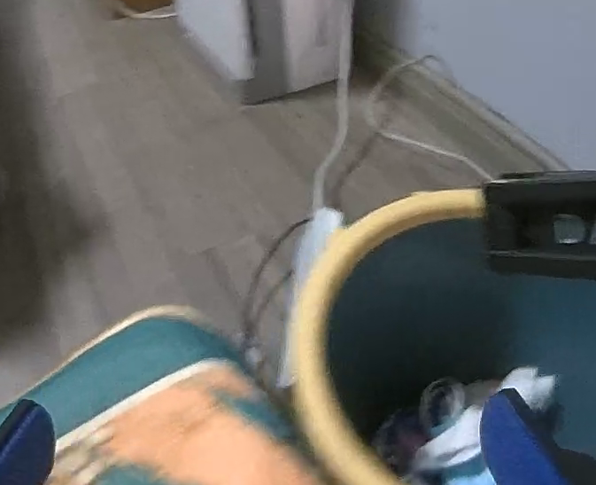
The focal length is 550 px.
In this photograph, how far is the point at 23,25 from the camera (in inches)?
56.63

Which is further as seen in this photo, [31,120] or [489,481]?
[31,120]

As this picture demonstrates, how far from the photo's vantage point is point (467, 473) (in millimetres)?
387

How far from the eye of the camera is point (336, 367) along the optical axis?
1.148ft

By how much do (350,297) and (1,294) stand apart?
0.55 meters

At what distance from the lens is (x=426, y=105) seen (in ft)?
3.06

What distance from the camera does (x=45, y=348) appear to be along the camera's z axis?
613 millimetres

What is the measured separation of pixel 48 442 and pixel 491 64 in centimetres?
81.1

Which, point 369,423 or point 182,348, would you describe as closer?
point 182,348

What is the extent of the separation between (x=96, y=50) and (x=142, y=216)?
67.1 centimetres

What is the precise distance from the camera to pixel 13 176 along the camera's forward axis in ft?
2.84

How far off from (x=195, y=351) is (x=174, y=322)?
0.104 feet

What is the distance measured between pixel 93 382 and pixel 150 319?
0.06 metres

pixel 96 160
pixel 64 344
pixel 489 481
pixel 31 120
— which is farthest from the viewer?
pixel 31 120

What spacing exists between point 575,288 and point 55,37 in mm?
1412

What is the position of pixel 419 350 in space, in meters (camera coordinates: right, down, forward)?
(0.105, 0.093, 0.458)

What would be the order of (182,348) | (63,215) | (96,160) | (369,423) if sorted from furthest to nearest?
(96,160) > (63,215) > (369,423) > (182,348)

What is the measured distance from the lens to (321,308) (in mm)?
316

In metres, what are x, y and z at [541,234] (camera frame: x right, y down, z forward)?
(0.051, -0.002, 0.107)

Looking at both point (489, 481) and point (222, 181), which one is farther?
point (222, 181)

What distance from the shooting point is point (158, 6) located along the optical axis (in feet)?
4.57

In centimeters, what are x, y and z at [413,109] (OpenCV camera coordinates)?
(20.8, -23.9, 95.0)

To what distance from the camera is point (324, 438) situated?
257mm
